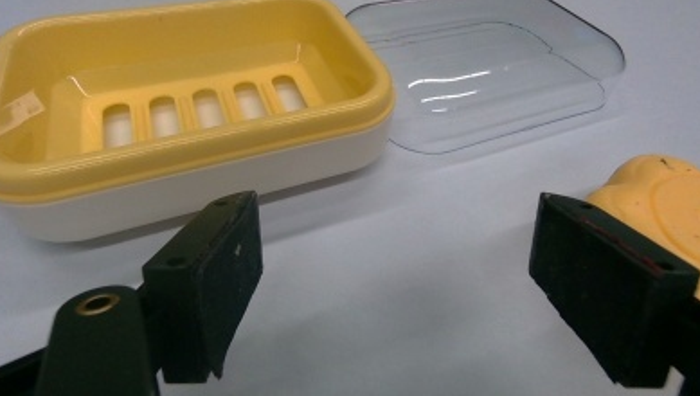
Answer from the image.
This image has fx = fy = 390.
Q1. What's the distance to the point at (317,83) from the camera position?
A1. I'd estimate 17.7 centimetres.

Q2. What is the depth value of the point at (517,375)?
A2. It's 11.0 centimetres away.

Q3. What's the z-distance of the point at (11,141) from the camera?
A3. That's 12.0 centimetres.

Q4. From where the camera sits, does the point at (492,188) lie nearer than the point at (441,290)? Return a boolean.
A4. False

Q5. Which one is more distant from the lens: the point at (31,53) or the point at (492,76)?
A5. I'd go with the point at (492,76).

Q6. The point at (492,76) and the point at (517,375): distance?
A6. Around 15.5 centimetres.

Q7. I'd like to know the distance between the point at (11,141) and the point at (492,188).
A7. Just about 16.6 centimetres.

